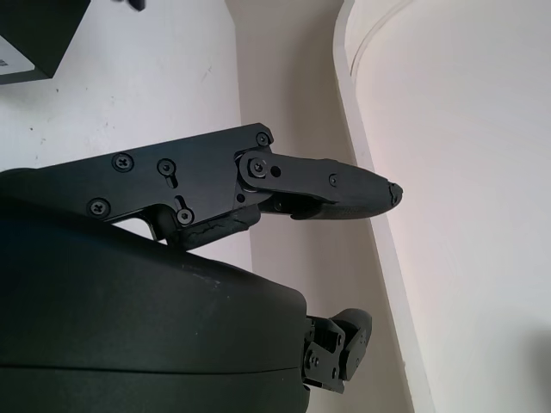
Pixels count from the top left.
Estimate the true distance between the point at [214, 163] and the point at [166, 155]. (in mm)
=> 11 mm
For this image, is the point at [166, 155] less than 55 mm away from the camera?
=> nope
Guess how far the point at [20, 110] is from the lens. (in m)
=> 0.233 m
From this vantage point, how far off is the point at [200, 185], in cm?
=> 7.8 cm
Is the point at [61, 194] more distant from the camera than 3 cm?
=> yep
